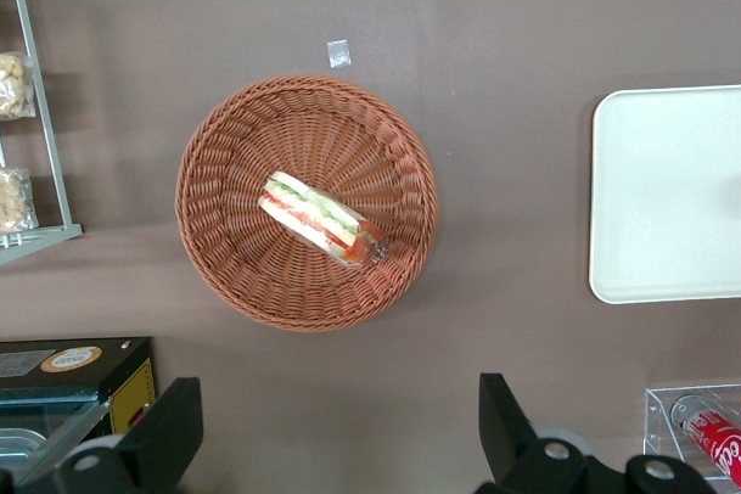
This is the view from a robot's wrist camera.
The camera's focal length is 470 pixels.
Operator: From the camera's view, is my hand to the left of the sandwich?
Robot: No
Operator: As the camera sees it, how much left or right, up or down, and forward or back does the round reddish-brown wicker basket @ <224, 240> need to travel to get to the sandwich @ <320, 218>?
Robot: Right by 127mm, up by 29mm, back by 87mm
